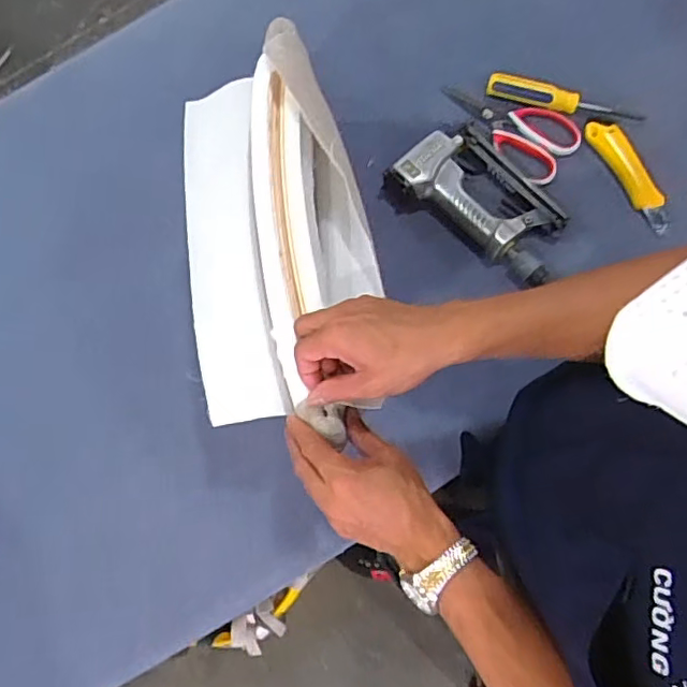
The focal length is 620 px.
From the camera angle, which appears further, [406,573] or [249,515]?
[249,515]

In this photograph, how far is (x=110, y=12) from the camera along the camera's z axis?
1.902m

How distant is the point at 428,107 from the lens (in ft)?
2.677

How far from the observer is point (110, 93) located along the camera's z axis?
91.4cm

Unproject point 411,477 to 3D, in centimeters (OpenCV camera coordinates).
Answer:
(5.5, 10.7, 50.2)

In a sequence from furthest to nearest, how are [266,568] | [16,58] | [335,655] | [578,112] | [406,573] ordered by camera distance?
[16,58] → [335,655] → [578,112] → [266,568] → [406,573]

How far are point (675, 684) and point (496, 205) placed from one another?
0.578m

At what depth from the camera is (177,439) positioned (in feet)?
2.467

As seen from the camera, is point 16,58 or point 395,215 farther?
point 16,58

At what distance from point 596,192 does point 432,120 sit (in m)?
0.226

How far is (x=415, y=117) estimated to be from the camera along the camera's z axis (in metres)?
0.815

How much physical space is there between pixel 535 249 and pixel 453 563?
16.67 inches

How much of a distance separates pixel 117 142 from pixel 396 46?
0.425m

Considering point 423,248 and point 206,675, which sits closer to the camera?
point 423,248

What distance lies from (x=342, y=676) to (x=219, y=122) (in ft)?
3.775

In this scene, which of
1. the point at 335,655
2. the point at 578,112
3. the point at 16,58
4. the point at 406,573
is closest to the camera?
the point at 406,573

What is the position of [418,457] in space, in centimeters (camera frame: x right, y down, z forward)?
(8.6, 13.2, 72.0)

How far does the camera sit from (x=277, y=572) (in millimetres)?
695

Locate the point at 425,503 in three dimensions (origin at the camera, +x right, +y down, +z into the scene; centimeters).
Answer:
(6.5, 12.6, 49.1)

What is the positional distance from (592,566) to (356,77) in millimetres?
706

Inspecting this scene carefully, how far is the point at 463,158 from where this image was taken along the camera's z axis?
2.501ft

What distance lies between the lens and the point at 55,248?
32.86 inches

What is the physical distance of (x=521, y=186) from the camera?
0.758m
